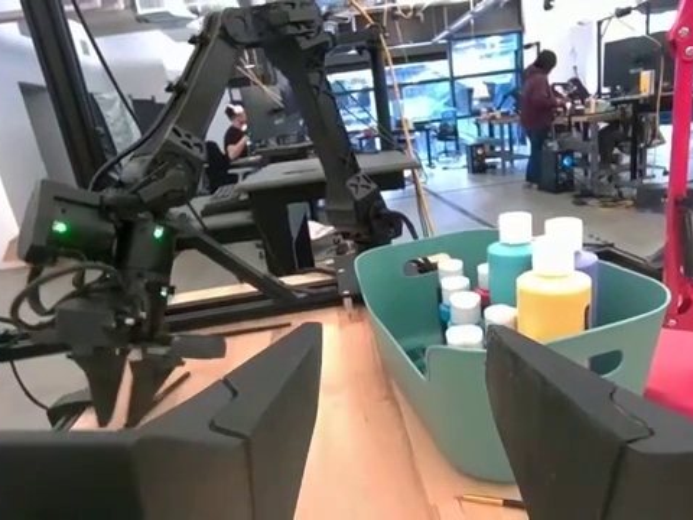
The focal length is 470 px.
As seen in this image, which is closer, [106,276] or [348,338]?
[106,276]

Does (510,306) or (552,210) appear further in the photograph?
(552,210)

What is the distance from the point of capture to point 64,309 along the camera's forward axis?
0.412 m

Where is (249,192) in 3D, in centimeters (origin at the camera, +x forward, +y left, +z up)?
(115.7, 23.6, 16.4)

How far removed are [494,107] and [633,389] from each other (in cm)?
563.6

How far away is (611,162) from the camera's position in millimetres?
4209

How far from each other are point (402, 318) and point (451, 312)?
13.0cm

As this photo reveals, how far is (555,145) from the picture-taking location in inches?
177.89

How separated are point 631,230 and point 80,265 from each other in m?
3.741

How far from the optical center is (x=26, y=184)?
16.095 ft

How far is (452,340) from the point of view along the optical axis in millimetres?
343

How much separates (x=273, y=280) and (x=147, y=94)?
5258 millimetres

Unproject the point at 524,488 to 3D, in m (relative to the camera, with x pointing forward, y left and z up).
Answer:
(0.083, -0.033, -0.042)

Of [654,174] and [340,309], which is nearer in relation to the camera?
[340,309]

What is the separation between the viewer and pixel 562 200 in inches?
172.41

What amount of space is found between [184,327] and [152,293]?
245 millimetres

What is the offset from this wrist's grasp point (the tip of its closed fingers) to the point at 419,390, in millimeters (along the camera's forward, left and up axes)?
(256, -42, -83)

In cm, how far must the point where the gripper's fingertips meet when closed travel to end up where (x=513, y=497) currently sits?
27.3

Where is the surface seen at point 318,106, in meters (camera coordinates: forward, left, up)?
(0.591, 0.034, 0.193)

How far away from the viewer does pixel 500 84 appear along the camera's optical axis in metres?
5.361

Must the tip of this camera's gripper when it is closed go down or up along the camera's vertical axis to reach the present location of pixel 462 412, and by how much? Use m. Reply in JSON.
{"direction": "down", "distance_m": 0.083}

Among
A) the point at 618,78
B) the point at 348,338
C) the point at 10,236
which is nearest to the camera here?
the point at 348,338

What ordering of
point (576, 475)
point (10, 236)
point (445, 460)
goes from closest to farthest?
1. point (576, 475)
2. point (445, 460)
3. point (10, 236)

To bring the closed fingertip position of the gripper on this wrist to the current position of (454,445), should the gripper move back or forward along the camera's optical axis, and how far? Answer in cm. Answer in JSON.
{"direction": "forward", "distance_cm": 22.6}

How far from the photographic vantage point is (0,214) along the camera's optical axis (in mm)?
4743

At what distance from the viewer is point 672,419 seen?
0.199ft

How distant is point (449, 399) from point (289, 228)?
90.7 cm
